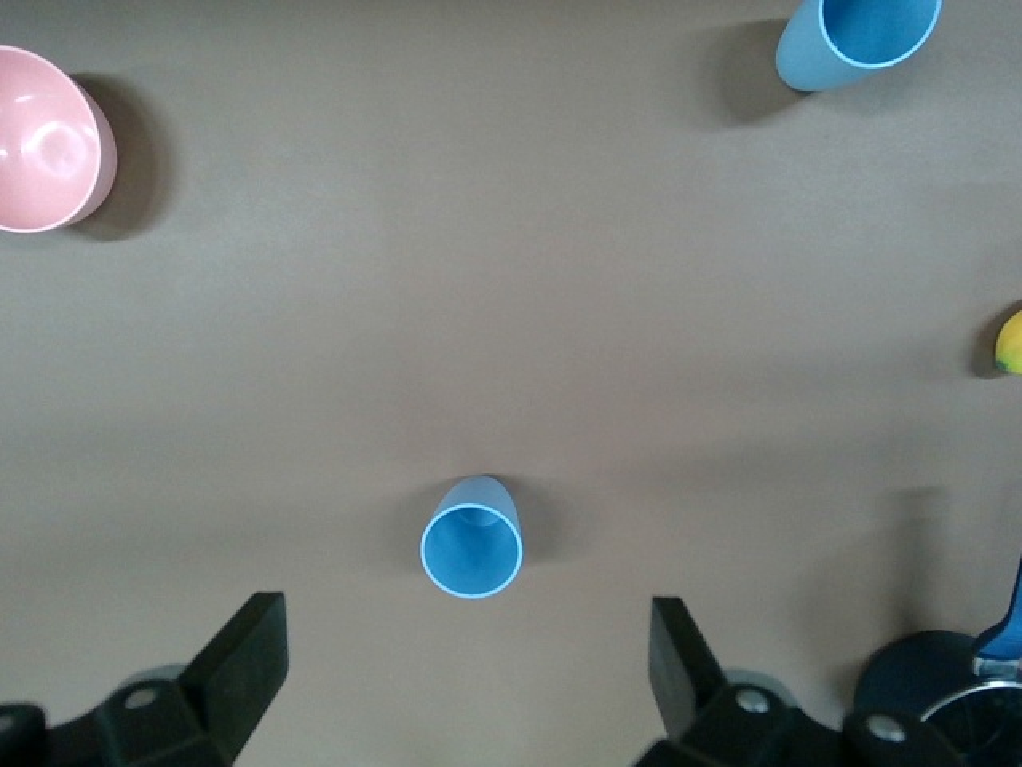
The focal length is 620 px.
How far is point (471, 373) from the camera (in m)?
0.551
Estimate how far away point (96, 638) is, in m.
0.613
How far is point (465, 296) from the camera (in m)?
0.538
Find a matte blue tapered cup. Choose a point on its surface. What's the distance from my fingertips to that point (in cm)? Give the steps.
Where the fingertips would meet: at (474, 611), depth ≈ 16.4 cm
Matte blue tapered cup: at (842, 27), depth ≈ 48.4 cm
Forward = object depth - fingertip depth = 48.4 - 16.4 = 32.0 cm
Right of the fingertips ≈ 27.0 cm
Down from the fingertips ≈ -34.3 cm
Total distance = √(forward² + right² + down²) = √(32.0² + 27.0² + (-34.3)²) = 54.1 cm
